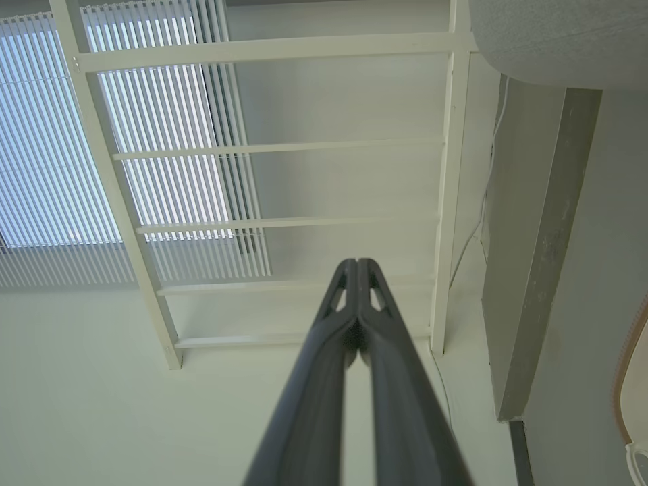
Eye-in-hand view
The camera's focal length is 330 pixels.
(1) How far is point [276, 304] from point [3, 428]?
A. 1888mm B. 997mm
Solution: B.
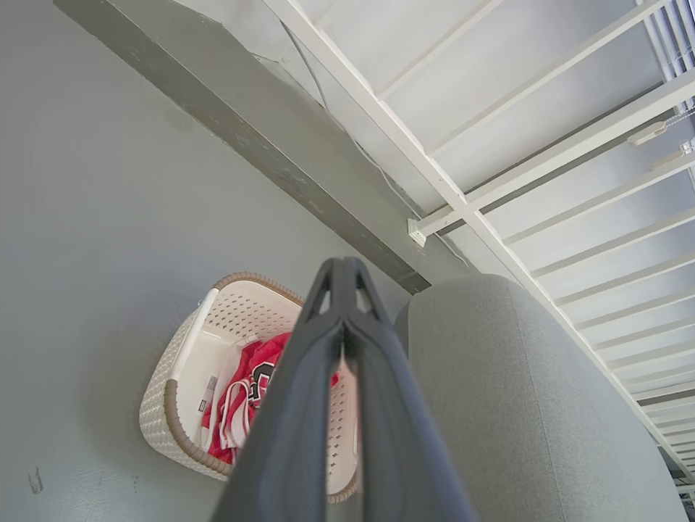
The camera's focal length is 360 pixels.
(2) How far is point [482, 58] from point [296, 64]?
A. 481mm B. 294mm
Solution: A.
